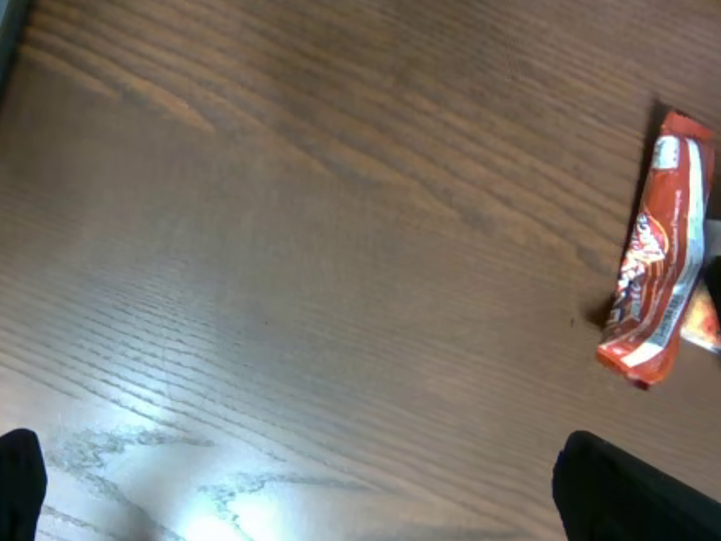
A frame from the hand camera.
### Tell me how far into the scene pixel x=155, y=228 sits, measured from the camera. (in inches) Tell me briefly.
Somewhere near 12.3 in.

### Tell me how far into the scene pixel x=680, y=334 sits, measured from the camera. (in inches) Tell me briefly.
Somewhere near 13.6 in.

### Tell me how far into the scene pixel x=109, y=230 sits, measured from the camera. (in inches) Tell me briefly.
Somewhere near 12.1 in.

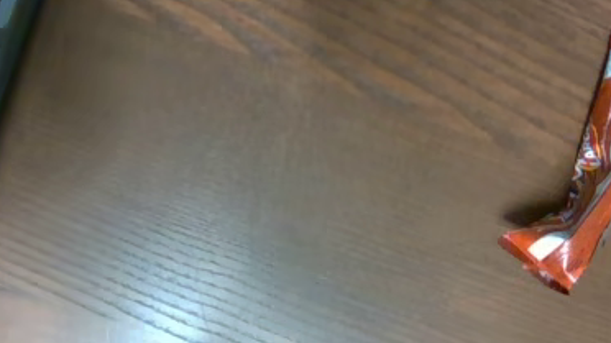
### Tell me how far into the scene pixel x=82, y=118 sits, measured from the camera. (in inches) Tell me briefly.
Somewhere near 12.9 in.

### Tell me how far into the scene pixel x=9, y=181 sits, measured from the camera. (in inches) Tell me briefly.
Somewhere near 12.9 in.

### Tell me how far into the scene pixel x=214, y=38 sits, measured from the camera. (in inches) Tell me briefly.
Somewhere near 12.9 in.

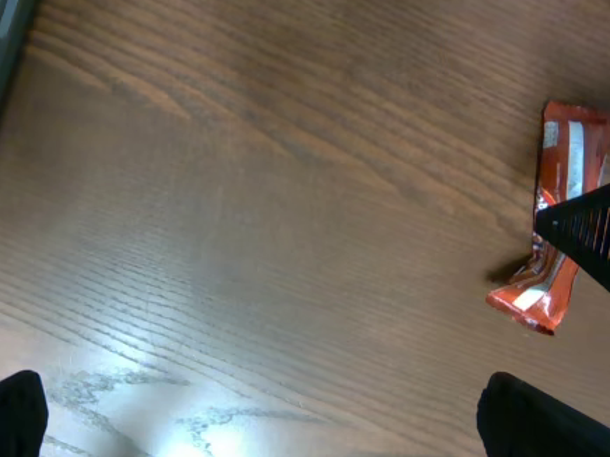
### Tell me how far into the scene pixel x=532, y=295 sits, measured from the camera. (in inches) Tell me briefly.
Somewhere near 13.2 in.

### Tell me how far into the scene pixel x=433, y=45 sits, measured from the camera. (in inches) Tell me briefly.
Somewhere near 13.6 in.

### Tell me how far into the scene pixel x=25, y=379 sits, measured from the camera. (in inches) Tell me briefly.
Somewhere near 3.3 in.

